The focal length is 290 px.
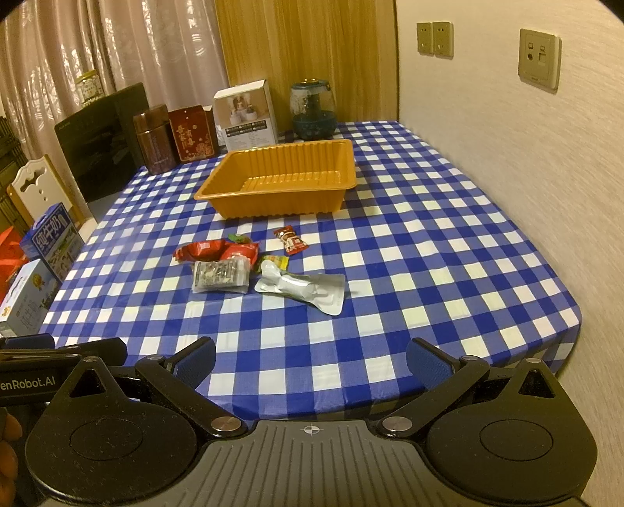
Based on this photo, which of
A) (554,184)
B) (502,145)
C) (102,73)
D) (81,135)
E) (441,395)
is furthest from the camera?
(102,73)

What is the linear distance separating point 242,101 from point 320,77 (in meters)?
0.259

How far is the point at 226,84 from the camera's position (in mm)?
1333

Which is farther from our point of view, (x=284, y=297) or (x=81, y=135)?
(x=81, y=135)

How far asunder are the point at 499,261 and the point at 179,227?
547mm

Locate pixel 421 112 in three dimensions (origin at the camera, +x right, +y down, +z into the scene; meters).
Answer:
(0.297, -0.423, 0.667)

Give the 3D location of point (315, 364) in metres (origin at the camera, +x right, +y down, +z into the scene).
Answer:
(0.004, 0.097, 0.288)

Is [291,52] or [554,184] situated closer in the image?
[554,184]

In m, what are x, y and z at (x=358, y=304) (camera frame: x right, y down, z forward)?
(0.055, 0.040, 0.338)

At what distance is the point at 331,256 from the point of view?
0.406m

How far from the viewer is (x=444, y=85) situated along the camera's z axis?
51.3 centimetres

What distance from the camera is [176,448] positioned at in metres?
0.045

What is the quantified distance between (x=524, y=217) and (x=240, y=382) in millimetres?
485

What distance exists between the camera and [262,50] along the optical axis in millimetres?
634

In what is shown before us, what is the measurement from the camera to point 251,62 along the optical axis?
655 mm

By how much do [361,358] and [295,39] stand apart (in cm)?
80.7

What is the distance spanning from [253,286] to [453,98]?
0.562 m

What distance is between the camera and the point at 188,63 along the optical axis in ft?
4.032

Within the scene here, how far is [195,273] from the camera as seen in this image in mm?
385

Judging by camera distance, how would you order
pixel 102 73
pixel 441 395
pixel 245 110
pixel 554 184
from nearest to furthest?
pixel 441 395 < pixel 554 184 < pixel 245 110 < pixel 102 73

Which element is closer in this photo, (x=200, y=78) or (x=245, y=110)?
(x=245, y=110)

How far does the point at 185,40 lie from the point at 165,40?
120mm

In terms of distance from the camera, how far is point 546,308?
28.5 centimetres
